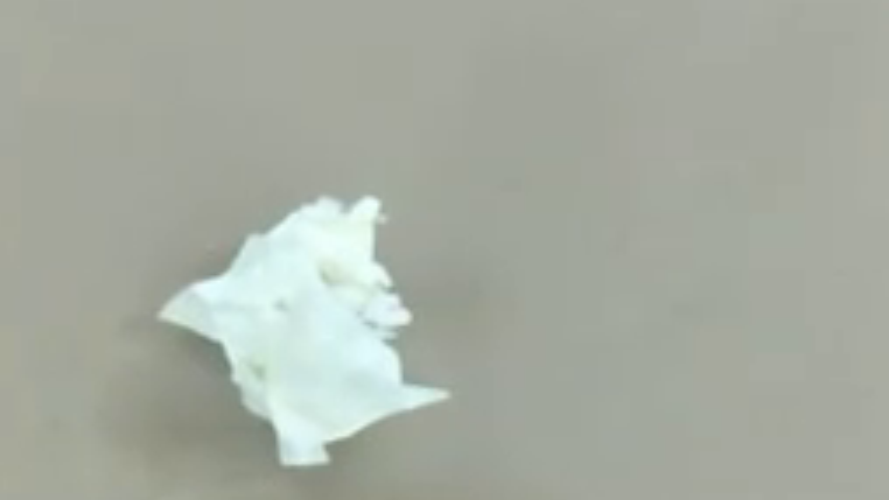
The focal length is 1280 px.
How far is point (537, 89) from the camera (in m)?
0.33
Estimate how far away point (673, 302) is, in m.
0.33
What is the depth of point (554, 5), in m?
0.33
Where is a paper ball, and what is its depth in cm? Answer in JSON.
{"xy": [309, 340], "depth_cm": 31.0}
